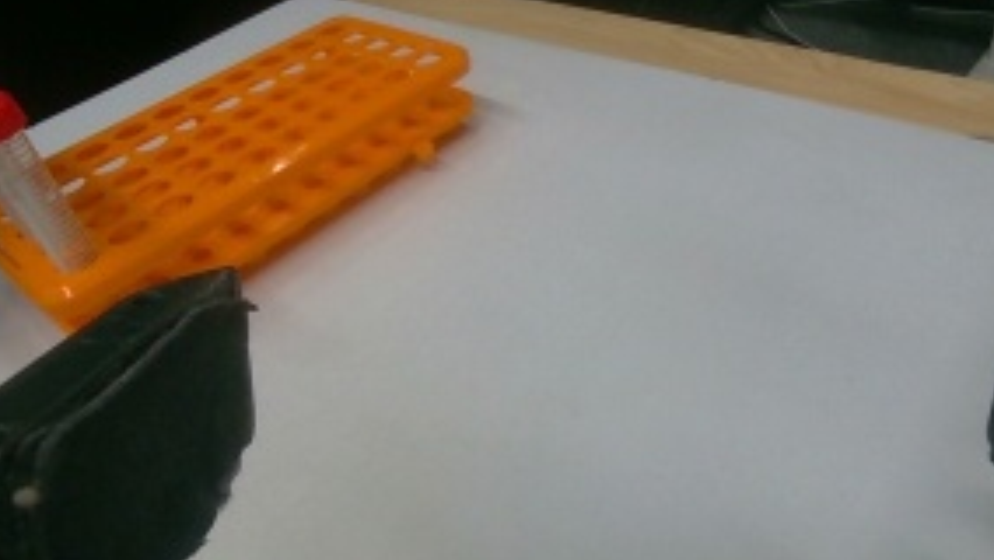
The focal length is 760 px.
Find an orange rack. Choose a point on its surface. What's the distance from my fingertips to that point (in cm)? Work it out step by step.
Where the fingertips would meet: at (601, 312), depth ≈ 11.2 cm
Orange rack: at (204, 176), depth ≈ 35.5 cm
Ahead = object depth − fingertip depth = 35.5 − 11.2 = 24.3 cm
Right of the fingertips ≈ -16.6 cm
Down from the fingertips ≈ -4.6 cm
Straight-line distance = √(ahead² + right² + down²) = √(24.3² + (-16.6)² + (-4.6)²) = 29.8 cm
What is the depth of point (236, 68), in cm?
44.2
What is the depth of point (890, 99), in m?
0.451
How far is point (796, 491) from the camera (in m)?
0.245
